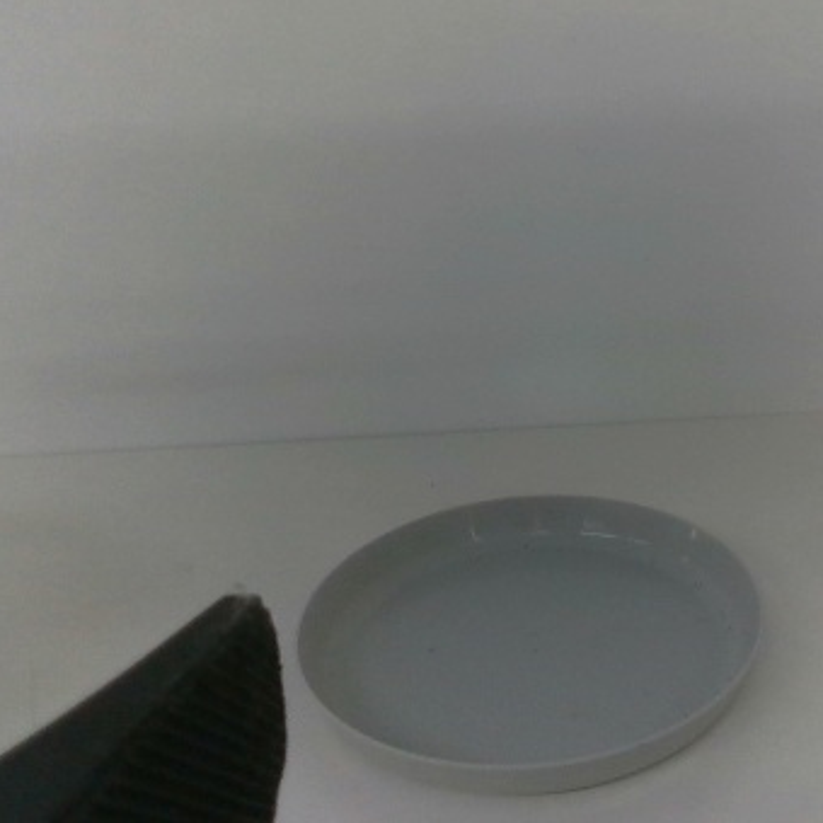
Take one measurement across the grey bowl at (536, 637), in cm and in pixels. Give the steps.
Real size ≈ 18.0 cm
Edge pixels: (298, 645), (758, 645)
Apparent size = 758 - 298 = 460 px
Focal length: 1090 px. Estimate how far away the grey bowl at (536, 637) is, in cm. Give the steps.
Distance = focal length · real size / apparent size = 1090 · 18.0 / 460 = 42.7 cm
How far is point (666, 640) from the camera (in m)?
0.451
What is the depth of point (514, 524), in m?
0.523
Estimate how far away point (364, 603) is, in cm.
47.5
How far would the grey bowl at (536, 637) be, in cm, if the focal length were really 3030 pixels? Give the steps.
Distance = focal length · real size / apparent size = 3030 · 18.0 / 460 = 118.6 cm
